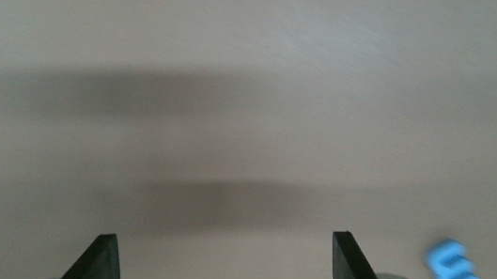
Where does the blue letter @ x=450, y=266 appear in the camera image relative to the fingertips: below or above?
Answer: Below.
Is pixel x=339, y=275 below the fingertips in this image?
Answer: Yes.
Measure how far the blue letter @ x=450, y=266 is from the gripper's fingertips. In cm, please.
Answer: ~18 cm.
